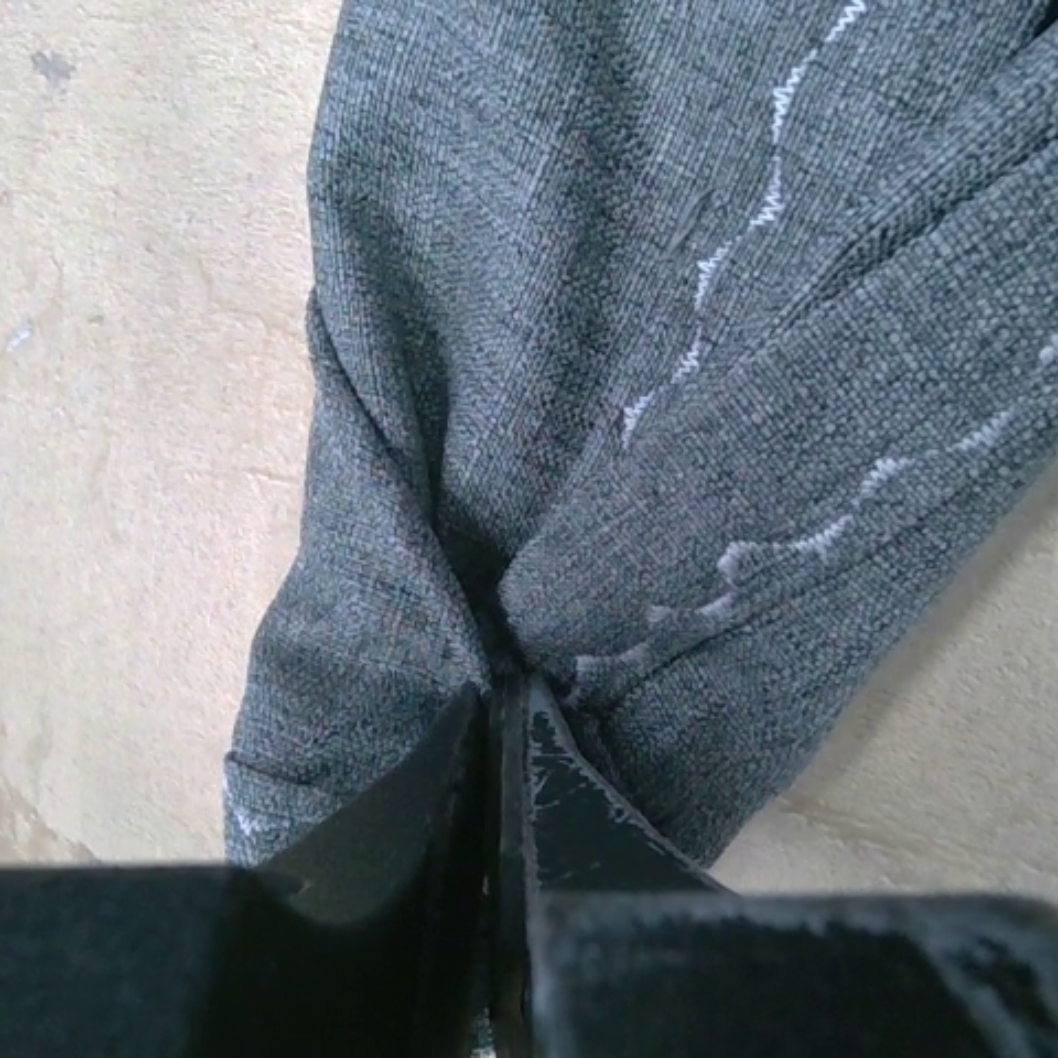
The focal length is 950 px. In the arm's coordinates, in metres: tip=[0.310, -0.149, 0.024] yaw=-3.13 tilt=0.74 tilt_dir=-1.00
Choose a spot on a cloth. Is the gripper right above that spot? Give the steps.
Cloth: pixel (759, 252)
Spot straight below the gripper: (546, 669)
Error right in the image ~ 0.036 m
Error up in the image ~ 0.067 m
Image right, in the arm's axes = (cos(yaw), sin(yaw)) = (cos(-3.13), sin(-3.13)) = (-1.000, -0.012)
Image up, in the arm's axes = (-sin(yaw), cos(yaw)) = (0.012, -1.000)
Move = error right * image right + error up * image up = 0.036 * (-1.000, -0.012) + 0.067 * (0.012, -1.000) = (-0.035, -0.067) m
New position = tip + move = (0.310, -0.149) + (-0.035, -0.067) = (0.275, -0.216) m
Length of the move = sqrt((-0.035)**2 + (-0.067)**2) = 0.076 m
Lined up (within 0.02 m)? 0.076 >= 0.02, so no
